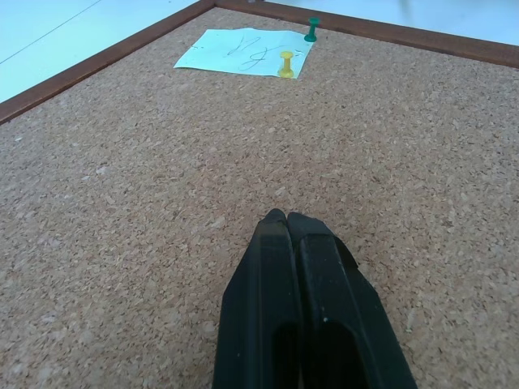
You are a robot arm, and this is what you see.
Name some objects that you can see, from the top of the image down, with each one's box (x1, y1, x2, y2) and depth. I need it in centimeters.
1. cork board: [0, 9, 519, 388]; 12.2 cm
2. green push pin: [304, 17, 320, 42]; 18.9 cm
3. light blue paper note: [174, 28, 313, 78]; 18.9 cm
4. yellow push pin: [278, 51, 294, 78]; 16.9 cm

